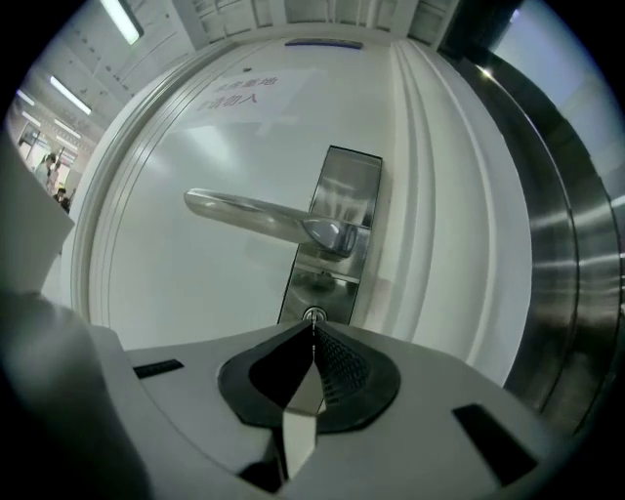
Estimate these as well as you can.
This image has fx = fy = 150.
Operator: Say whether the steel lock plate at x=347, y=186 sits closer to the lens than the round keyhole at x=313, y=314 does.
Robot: no
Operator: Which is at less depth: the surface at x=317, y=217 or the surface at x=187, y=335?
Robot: surface at x=317, y=217
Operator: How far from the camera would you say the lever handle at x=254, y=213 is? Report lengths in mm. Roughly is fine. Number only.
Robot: 87
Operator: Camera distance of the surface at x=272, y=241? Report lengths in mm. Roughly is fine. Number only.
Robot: 152
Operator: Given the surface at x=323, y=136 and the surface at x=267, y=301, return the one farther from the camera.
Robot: surface at x=323, y=136
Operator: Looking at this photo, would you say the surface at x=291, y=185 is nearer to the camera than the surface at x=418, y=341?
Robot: no
